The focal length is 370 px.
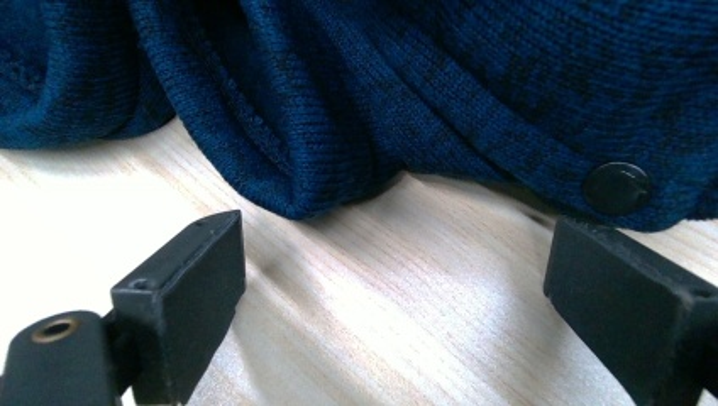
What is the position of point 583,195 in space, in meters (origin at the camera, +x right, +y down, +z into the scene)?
(0.049, -0.002, 0.080)

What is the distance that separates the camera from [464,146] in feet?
0.32

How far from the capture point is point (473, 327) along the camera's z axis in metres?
0.10

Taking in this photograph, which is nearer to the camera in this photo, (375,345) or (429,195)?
(375,345)

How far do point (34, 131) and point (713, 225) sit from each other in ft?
0.68

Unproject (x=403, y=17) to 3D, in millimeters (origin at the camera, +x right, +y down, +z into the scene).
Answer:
(11, -44, 86)

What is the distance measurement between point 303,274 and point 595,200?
0.07 m

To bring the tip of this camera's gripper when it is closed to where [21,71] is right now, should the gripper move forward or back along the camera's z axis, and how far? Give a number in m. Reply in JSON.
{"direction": "forward", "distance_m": 0.019}

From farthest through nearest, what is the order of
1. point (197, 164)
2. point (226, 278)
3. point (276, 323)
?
point (197, 164) → point (276, 323) → point (226, 278)

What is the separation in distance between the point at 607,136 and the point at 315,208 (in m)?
0.07

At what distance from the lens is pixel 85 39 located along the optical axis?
0.09 meters

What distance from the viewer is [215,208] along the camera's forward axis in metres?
0.11

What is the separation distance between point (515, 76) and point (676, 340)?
0.183ft

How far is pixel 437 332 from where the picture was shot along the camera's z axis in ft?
0.32

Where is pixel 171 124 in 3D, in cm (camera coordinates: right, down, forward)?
(-6.6, -2.8, 13.0)

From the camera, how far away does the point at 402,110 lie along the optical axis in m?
0.10

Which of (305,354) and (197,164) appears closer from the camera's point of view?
(305,354)

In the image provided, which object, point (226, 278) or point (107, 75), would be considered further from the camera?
point (107, 75)

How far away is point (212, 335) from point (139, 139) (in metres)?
0.09

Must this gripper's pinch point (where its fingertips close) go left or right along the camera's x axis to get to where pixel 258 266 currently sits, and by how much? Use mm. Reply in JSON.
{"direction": "left", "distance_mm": 38}

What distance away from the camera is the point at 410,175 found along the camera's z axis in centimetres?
11.9

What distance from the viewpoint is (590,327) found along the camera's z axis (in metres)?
0.07

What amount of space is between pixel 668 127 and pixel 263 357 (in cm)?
10.5

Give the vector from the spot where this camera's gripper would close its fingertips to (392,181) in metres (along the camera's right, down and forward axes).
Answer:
(0.002, -0.013, 0.006)

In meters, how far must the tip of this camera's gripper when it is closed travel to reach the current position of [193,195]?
0.06

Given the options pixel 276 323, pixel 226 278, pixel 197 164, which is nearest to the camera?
pixel 226 278

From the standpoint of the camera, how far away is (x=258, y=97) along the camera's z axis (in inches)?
4.04
